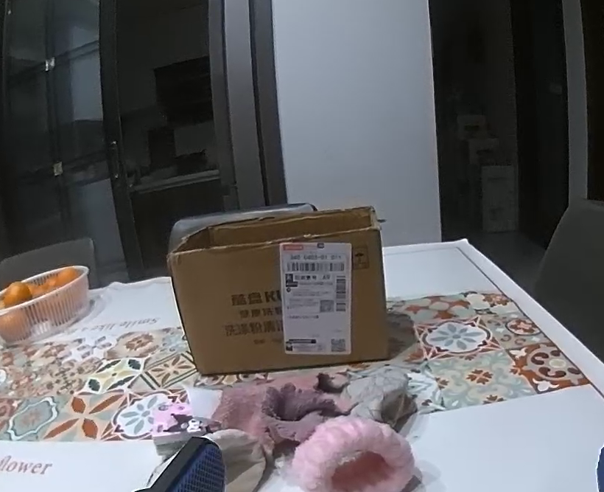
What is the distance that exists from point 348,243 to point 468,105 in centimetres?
395.2

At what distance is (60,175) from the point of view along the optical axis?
193.5cm

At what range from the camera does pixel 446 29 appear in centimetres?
370.5

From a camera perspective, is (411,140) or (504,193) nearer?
(411,140)

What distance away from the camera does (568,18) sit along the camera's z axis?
2271 mm

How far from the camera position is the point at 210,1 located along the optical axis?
1853mm

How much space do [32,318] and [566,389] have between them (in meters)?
0.859

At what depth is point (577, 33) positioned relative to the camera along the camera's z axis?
2206 mm

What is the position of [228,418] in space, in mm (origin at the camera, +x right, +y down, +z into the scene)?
(-67, 143, 367)

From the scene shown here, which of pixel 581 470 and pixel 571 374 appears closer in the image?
pixel 581 470

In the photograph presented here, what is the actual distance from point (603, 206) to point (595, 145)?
217.3cm

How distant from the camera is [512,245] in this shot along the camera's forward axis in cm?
331.0

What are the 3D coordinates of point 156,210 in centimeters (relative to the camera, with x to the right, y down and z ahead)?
(-127.8, -32.7, 382.6)

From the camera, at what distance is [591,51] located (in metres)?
2.121

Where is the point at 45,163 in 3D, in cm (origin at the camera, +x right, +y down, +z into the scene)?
(-126.0, -42.5, 192.6)

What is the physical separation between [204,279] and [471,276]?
1.461ft

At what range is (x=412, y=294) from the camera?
668mm

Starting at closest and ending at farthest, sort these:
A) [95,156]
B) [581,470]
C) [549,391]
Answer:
[581,470] → [549,391] → [95,156]

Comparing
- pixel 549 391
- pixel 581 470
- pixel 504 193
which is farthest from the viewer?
pixel 504 193

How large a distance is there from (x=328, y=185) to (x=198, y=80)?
2565 mm

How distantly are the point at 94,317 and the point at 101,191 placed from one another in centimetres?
131.1

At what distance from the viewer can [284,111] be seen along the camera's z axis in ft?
5.522
